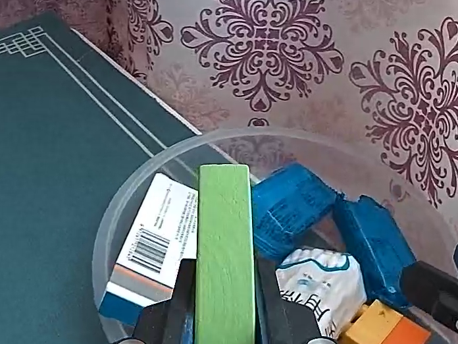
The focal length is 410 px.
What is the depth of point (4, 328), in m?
0.20
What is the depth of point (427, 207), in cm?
26.7
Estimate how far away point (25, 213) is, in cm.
26.1
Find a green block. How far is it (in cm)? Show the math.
Position in the image: (226, 304)
Endpoints: (196, 275), (254, 275)
Apparent span = 254 - 196 = 58 px
Actual span ≈ 1.4 cm
Distance = focal length * actual span / apparent span = 410 * 1.4 / 58 = 9.9 cm
